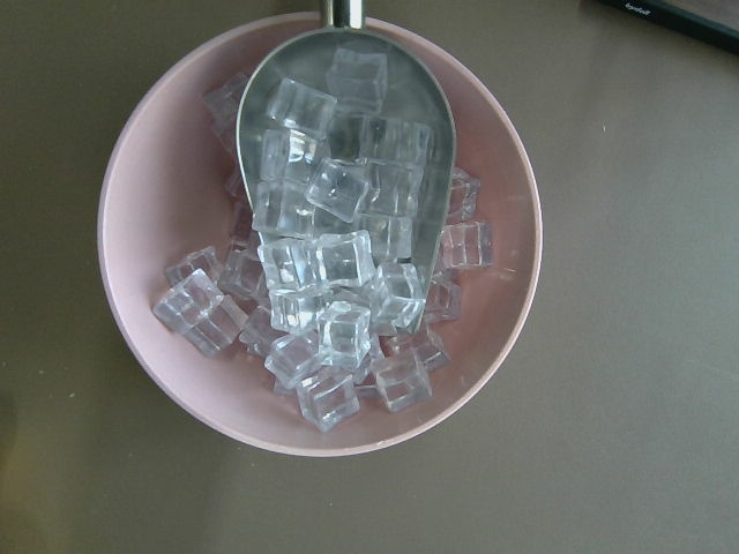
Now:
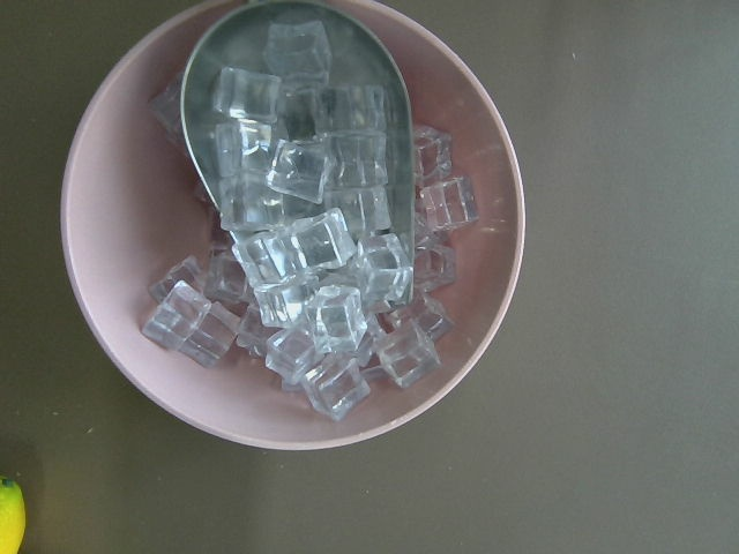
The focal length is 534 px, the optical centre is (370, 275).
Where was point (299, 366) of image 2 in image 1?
[298, 372]
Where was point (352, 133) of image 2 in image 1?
[393, 163]
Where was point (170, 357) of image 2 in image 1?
[174, 339]
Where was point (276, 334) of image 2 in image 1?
[282, 337]
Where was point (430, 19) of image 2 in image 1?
[478, 67]
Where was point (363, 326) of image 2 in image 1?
[366, 345]
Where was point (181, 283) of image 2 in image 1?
[200, 271]
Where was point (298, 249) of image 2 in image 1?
[320, 262]
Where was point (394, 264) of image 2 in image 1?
[408, 294]
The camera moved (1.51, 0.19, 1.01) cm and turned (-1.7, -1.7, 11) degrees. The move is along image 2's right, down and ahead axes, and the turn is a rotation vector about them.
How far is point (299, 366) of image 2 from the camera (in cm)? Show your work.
Same point in image 1: (298, 372)
Lens distortion: small
Corrected for the turn = (298, 372) rotated by (1.7, 1.7, -11) degrees = (332, 366)
Shift in x = 332 - 299 = 33 px
Pixels from centre = 332 - 370 = -38 px
Depth = (focal length · move right - pixels from centre · move ahead) / shift = (534 · 1.51 - (-38) · 1.01) / 33 = (806.34 - (-38.38)) / 33 = 844.72 / 33 = 25.6 cm
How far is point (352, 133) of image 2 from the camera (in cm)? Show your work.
Same point in image 1: (393, 163)
Lens distortion: small
Corrected for the turn = (393, 163) rotated by (1.7, 1.7, -11) degrees = (386, 142)
Shift in x = 386 - 352 = 34 px
Pixels from centre = 386 - 370 = 16 px
Depth = (focal length · move right - pixels from centre · move ahead) / shift = (534 · 1.51 - 16 · 1.01) / 34 = (806.34 - 16.16) / 34 = 790.18 / 34 = 23.2 cm
